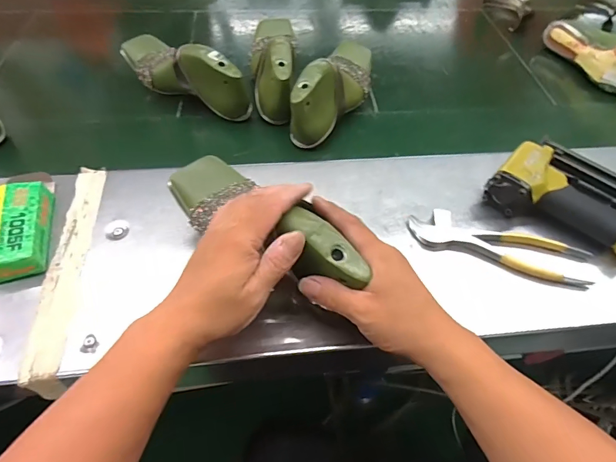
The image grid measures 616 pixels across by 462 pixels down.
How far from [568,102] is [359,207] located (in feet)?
1.976

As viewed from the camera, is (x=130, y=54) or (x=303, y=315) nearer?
(x=303, y=315)

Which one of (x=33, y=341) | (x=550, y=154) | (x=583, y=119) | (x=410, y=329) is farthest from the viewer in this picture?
(x=583, y=119)

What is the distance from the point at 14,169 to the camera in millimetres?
601

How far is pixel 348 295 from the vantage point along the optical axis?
32.1 centimetres

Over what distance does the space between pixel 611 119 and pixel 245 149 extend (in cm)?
67.8

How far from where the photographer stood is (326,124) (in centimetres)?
56.4

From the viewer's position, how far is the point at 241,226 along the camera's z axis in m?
0.317

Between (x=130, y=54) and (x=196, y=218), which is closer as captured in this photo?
(x=196, y=218)

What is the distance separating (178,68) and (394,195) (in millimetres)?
362

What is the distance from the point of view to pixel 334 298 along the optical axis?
326mm

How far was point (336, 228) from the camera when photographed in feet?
1.115

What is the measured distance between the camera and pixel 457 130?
69.1cm

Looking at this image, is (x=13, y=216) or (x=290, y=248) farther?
(x=13, y=216)

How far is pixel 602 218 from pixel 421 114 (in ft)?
1.064

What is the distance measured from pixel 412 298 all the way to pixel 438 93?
49.4 cm

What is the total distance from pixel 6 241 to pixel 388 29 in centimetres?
75.7

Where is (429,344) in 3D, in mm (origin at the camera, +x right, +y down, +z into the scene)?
(94, 87, 305)

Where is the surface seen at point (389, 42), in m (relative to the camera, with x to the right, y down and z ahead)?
(0.161, -0.370, 0.778)

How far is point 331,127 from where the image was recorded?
574mm

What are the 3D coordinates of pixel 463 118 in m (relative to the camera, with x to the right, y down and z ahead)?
(0.272, -0.197, 0.689)

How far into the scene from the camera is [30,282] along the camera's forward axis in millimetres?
424

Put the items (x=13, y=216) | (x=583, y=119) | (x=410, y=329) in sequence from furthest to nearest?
(x=583, y=119) → (x=13, y=216) → (x=410, y=329)
